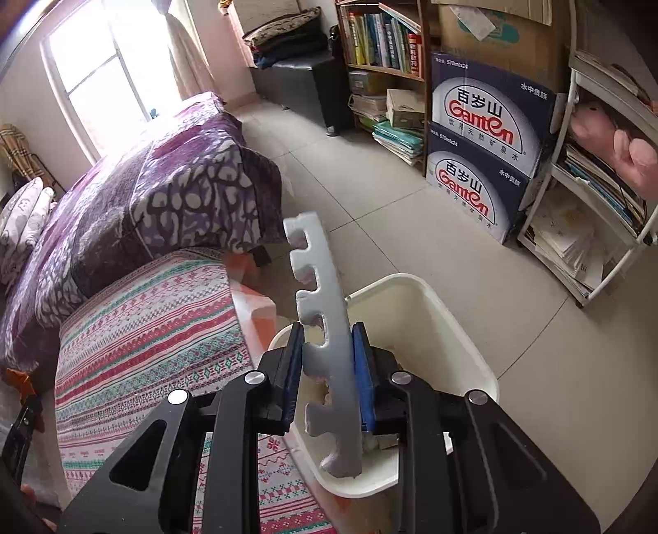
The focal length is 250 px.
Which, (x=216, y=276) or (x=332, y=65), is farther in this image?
(x=332, y=65)

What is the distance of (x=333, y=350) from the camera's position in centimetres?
10.8

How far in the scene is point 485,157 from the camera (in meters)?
0.52

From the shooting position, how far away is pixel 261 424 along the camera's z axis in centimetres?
6.2

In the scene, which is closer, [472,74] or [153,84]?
[472,74]

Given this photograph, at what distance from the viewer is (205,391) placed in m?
0.26

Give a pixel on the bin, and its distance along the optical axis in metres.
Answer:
(473, 353), 0.244 metres

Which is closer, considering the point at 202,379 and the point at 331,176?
the point at 202,379

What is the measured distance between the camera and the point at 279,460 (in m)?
0.21

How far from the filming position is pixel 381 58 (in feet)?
2.26

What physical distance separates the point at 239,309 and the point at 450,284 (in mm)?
492

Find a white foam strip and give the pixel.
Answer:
(328, 328)

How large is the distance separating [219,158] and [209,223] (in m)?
0.14

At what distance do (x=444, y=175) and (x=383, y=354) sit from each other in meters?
0.77

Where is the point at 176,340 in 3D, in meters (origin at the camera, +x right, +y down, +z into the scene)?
(-0.222, 0.105, 0.310)

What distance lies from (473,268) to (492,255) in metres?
0.08

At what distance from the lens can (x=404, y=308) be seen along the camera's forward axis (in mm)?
346

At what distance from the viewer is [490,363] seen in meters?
0.45

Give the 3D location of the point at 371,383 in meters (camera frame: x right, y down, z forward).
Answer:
(0.013, 0.036, 0.074)
